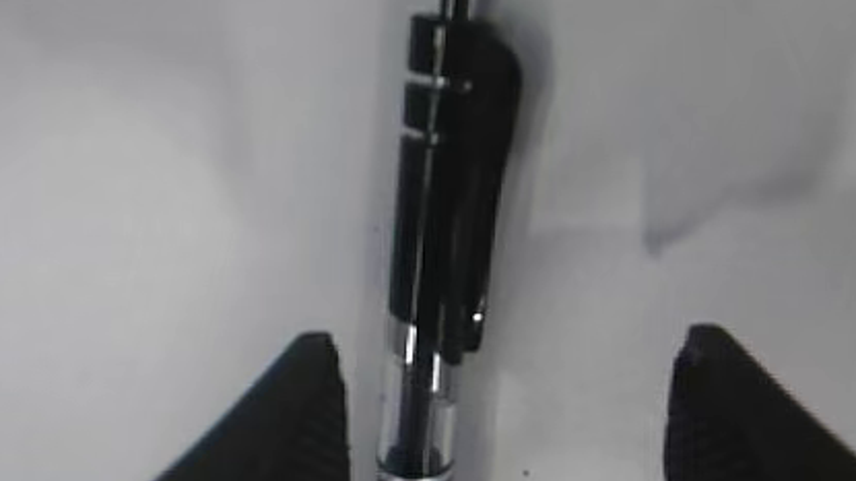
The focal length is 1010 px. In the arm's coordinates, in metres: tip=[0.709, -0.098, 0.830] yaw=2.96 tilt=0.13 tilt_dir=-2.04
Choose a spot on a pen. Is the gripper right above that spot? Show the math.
Pen: pixel (436, 207)
Going straight down, the gripper lands at: (493, 279)
Error right in the image ≈ -0.008 m
Error up in the image ≈ 0.012 m
Image right, in the arm's axes = (cos(yaw), sin(yaw)) = (cos(2.96), sin(2.96)) = (-0.984, 0.181)
Image up, in the arm's axes = (-sin(yaw), cos(yaw)) = (-0.181, -0.984)
Move = error right · image right + error up · image up = -0.008 · (-0.984, 0.181) + 0.012 · (-0.181, -0.984) = (0.006, -0.013) m
Goal = tip + move = (0.709, -0.098) + (0.006, -0.013) = (0.715, -0.111) m
Distance to move = √(0.006² + (-0.013)²) = 0.014 m
Lined up (within 0.02 m)? 0.014 < 0.02, so yes
